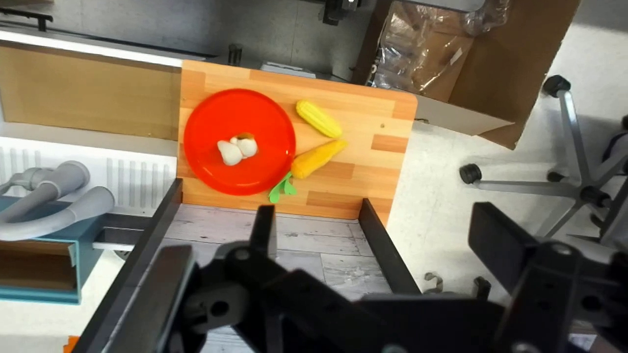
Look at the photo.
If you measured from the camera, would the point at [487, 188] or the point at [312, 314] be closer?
The point at [312, 314]
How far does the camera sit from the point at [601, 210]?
~113.9 centimetres
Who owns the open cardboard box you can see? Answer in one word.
Unknown
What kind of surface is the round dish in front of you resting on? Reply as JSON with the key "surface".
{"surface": "wooden board"}
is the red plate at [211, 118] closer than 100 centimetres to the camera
Yep
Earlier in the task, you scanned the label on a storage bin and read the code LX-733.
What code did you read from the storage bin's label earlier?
LX-733
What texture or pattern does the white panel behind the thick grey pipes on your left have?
Evenly spaced ridges or slots
